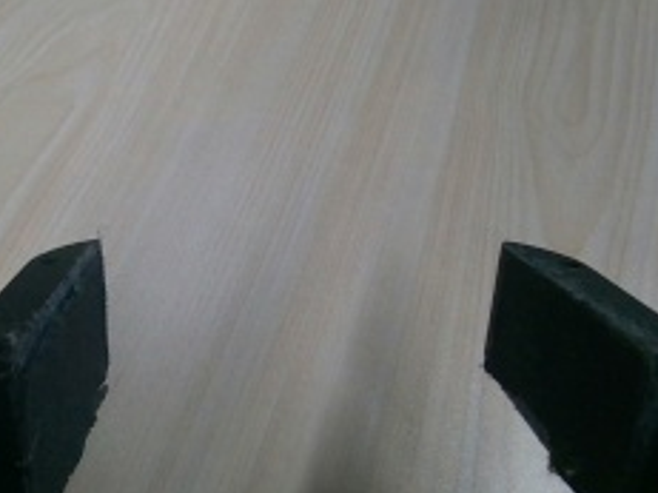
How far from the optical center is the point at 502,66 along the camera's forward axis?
219mm

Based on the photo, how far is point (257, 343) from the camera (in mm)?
159

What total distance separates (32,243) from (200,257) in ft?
0.166

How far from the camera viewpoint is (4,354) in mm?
65

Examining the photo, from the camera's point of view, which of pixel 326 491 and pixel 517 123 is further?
pixel 517 123

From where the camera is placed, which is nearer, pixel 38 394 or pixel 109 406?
pixel 38 394

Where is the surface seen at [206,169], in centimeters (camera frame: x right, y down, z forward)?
(-3.8, -2.4, 19.0)

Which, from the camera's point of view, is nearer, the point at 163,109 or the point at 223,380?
the point at 223,380

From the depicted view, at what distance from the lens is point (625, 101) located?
0.695ft

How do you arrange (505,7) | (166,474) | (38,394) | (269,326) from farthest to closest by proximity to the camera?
(505,7)
(269,326)
(166,474)
(38,394)

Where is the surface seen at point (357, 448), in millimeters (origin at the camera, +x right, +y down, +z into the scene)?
(6, 47, 146)

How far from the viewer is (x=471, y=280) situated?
17.2 cm

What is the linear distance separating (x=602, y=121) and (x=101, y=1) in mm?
187

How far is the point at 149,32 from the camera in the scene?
22.5cm

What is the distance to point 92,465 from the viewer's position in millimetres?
139

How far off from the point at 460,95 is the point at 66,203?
13.1cm

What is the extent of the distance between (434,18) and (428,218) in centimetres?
9.1

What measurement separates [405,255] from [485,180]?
0.037 m

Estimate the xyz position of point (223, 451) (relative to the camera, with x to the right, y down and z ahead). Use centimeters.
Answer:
(-2.5, 4.8, 14.3)

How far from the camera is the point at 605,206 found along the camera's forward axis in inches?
7.40

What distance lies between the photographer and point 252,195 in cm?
18.5

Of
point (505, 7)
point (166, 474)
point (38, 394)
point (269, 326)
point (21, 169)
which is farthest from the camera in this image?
point (505, 7)

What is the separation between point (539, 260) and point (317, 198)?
0.095 meters
